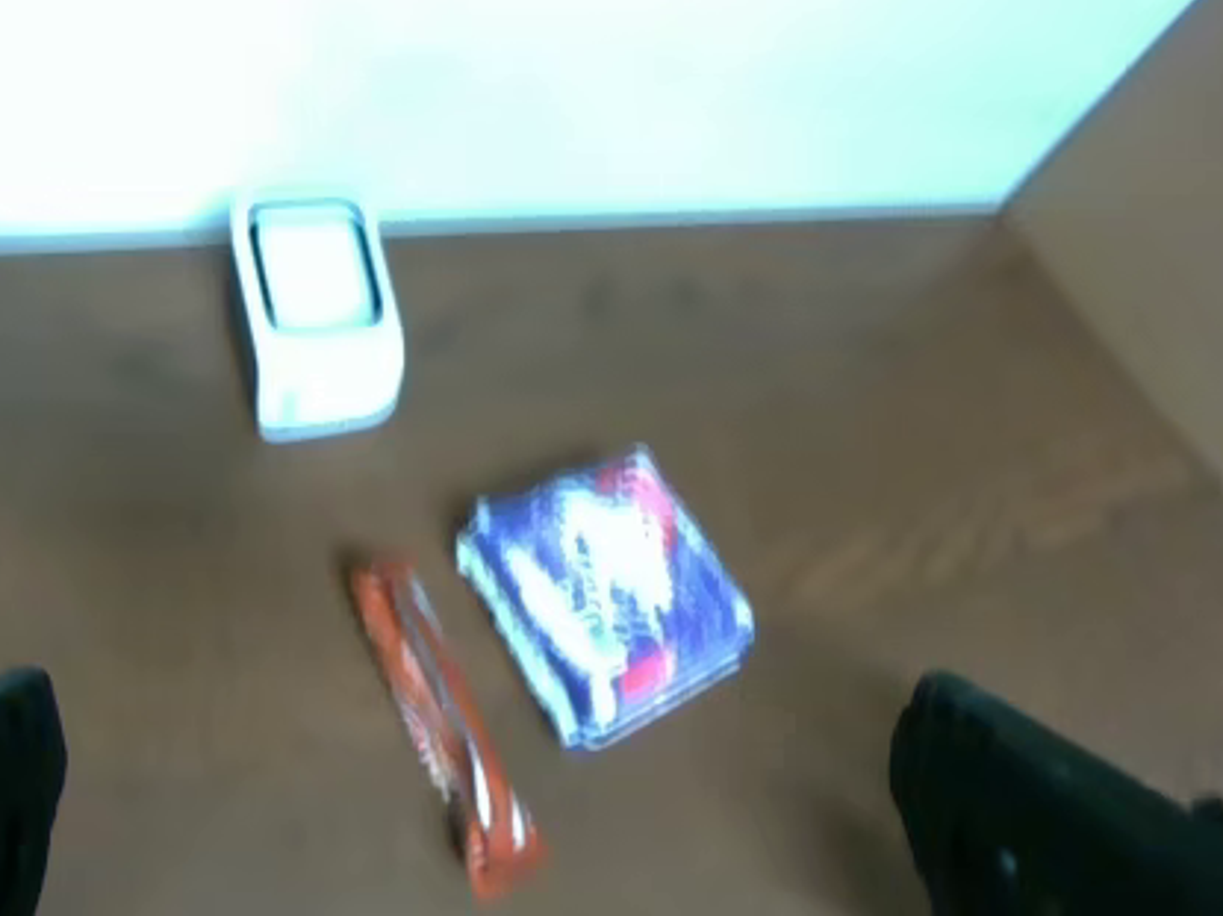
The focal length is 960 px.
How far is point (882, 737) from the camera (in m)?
0.577
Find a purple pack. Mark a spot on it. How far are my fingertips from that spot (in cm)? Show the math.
Where the fingertips would meet: pixel (463, 725), depth: about 9.5 cm
Purple pack: pixel (599, 578), depth: about 51.2 cm
Ahead = object depth - fingertip depth = 51.2 - 9.5 = 41.7 cm
Right of the fingertips: about 6.8 cm
Down from the fingertips: about 6.9 cm
Distance = sqrt(ahead^2 + right^2 + down^2) = sqrt(41.7^2 + 6.8^2 + 6.9^2) = 42.8 cm
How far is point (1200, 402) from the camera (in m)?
0.838
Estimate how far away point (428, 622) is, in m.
0.492
